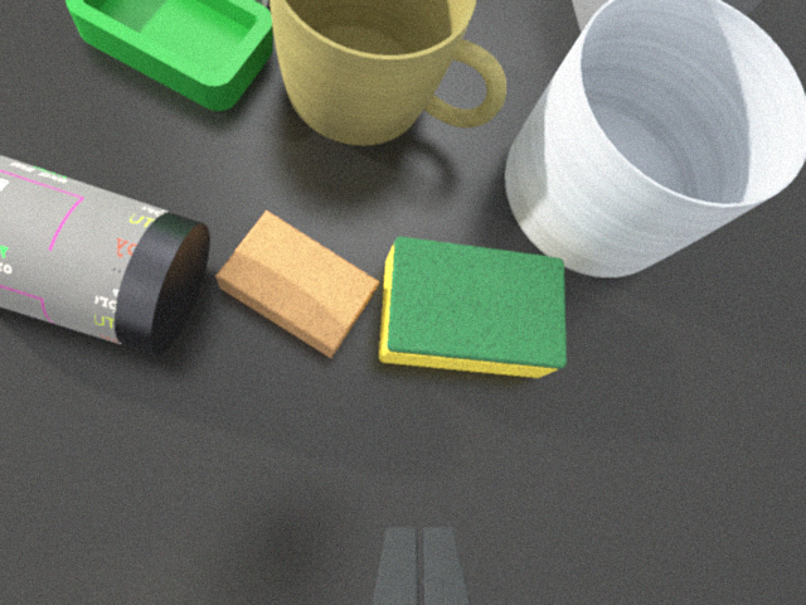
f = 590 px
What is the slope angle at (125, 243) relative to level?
about 5 deg
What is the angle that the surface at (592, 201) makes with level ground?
about 90 deg
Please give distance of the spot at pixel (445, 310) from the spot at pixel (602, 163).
about 0.097 m
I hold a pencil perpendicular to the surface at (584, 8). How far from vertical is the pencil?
about 90 deg
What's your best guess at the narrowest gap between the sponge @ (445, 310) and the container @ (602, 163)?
about 0.015 m
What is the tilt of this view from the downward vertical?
about 20 deg
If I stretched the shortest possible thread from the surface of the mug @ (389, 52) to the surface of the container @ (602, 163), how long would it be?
about 0.018 m
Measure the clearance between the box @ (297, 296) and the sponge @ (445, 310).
about 0.005 m
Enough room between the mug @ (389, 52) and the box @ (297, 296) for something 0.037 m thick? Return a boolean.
true
